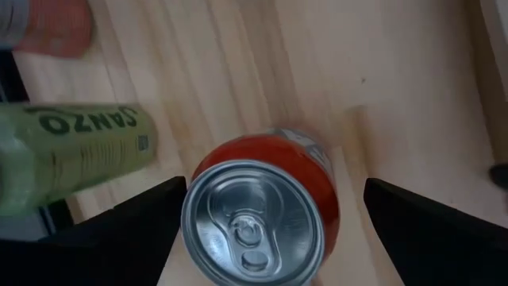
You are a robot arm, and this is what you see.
### Looking down the gripper's axis, how far ahead of the tips is the orange can at [44, 25]?
Options: 69 mm | 122 mm
122 mm

### The gripper should point straight at the orange can at [44, 25]. How far must it move in each in-plane direction?
Options: left 175 mm, up 76 mm | right 175 mm, down 76 mm | right 175 mm, up 76 mm | left 175 mm, down 76 mm
left 175 mm, up 76 mm

### How close are the fingertips to the red can at [281, 147], distance-wise?
Options: 23 mm | 48 mm | 99 mm | 206 mm
23 mm

